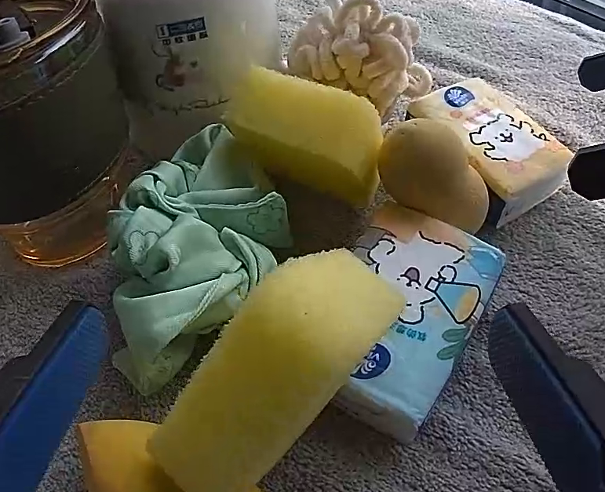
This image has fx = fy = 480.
Query: Depth comparison between the point at x=576, y=85 and the point at x=29, y=180: which is farther?
Result: the point at x=576, y=85
Query: Depth comparison between the point at x=80, y=293 and the point at x=83, y=136: which is farther?
Result: the point at x=80, y=293
Query: does the point at x=517, y=426 sit further than 10 cm away from the lens
True or false?
Result: true
Query: Find the depth of the point at x=415, y=236. Use centimeters.
Result: 16.5 cm
Query: Distance, the point at x=83, y=136 to the point at x=415, y=236, in centimeters?
Result: 12.1 cm
